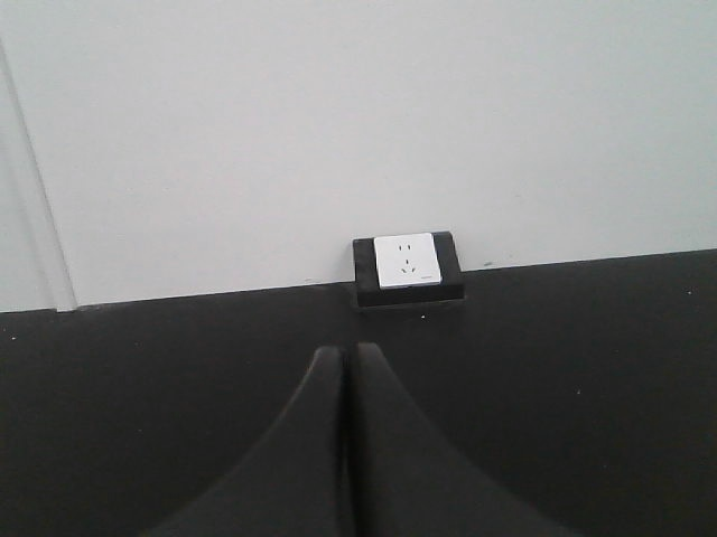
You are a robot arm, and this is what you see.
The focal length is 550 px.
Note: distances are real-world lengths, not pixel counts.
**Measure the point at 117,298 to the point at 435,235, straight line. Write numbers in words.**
Forty-eight centimetres

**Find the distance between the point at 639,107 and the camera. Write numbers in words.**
Seventy-six centimetres

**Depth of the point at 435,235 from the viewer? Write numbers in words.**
Eighty centimetres

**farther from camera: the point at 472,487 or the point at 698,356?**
The point at 698,356

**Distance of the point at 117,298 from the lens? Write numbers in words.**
Eighty-two centimetres

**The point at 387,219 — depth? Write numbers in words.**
Eighty-one centimetres

